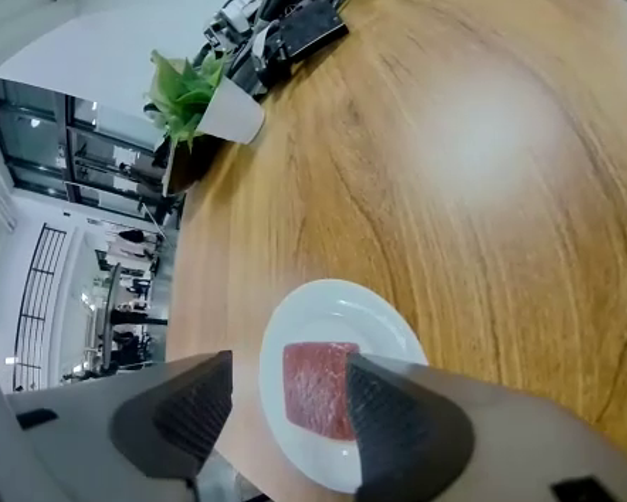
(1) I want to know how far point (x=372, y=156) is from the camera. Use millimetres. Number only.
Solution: 177
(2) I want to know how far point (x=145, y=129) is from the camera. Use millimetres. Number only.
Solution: 2788
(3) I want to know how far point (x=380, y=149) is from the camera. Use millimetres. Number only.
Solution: 171
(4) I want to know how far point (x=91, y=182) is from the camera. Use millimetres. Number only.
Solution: 3143
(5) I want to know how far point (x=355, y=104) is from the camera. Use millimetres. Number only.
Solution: 203
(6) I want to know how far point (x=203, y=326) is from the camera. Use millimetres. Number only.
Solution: 372
